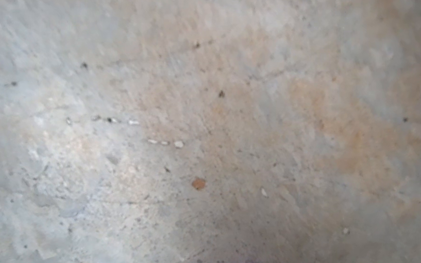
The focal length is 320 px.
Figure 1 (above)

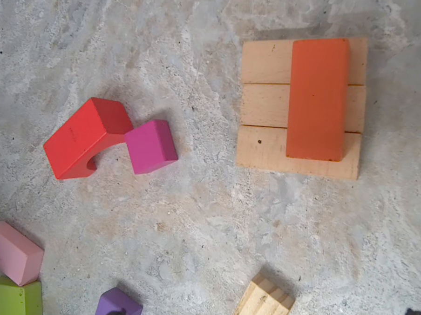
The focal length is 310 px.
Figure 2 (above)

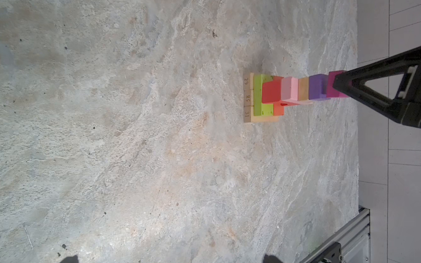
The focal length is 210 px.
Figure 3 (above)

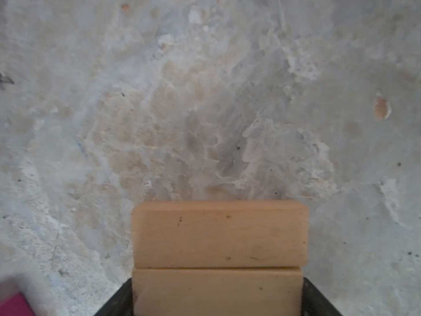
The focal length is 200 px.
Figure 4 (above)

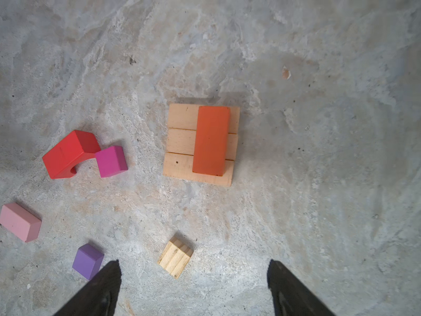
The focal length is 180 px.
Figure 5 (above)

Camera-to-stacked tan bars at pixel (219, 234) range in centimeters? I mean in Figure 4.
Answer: Its depth is about 8.0 cm.
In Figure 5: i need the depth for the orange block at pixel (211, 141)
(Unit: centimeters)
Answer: Close to 16.9 cm.
